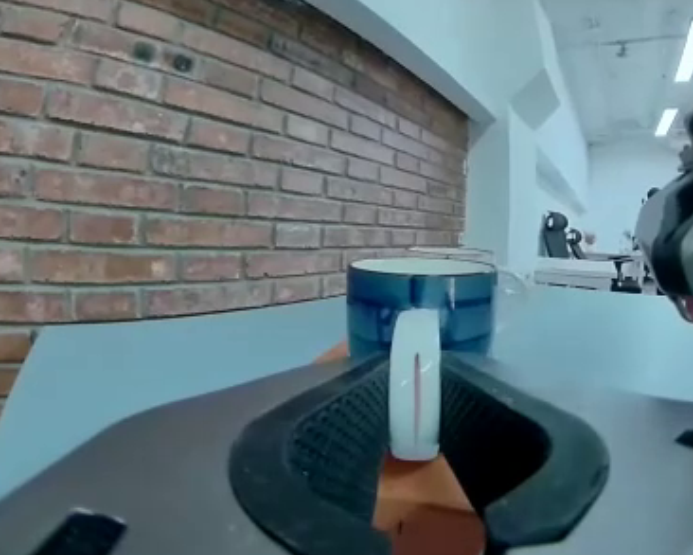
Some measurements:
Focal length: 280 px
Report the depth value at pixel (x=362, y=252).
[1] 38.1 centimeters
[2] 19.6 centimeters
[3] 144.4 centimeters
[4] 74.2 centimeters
4

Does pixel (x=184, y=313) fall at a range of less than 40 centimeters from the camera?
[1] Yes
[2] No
2

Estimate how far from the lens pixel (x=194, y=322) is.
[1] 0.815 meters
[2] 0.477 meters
2

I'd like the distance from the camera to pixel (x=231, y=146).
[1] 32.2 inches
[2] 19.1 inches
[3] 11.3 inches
2

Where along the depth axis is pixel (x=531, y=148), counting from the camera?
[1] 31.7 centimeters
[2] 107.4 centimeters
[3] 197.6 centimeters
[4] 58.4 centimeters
2

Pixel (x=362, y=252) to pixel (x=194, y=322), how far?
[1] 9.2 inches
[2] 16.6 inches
2

